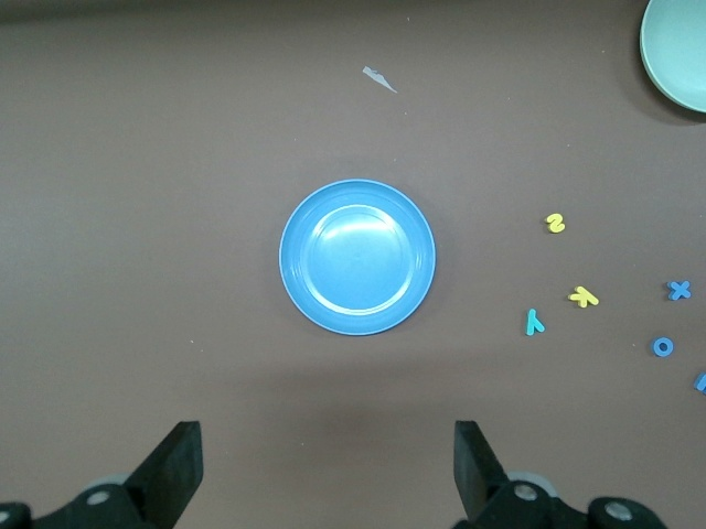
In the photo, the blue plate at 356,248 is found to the right of the gripper.
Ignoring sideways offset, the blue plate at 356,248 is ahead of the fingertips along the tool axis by 39.9cm.
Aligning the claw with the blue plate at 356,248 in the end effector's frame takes 1.0cm to the right and 5.5cm up.
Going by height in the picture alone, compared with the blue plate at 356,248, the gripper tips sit lower.
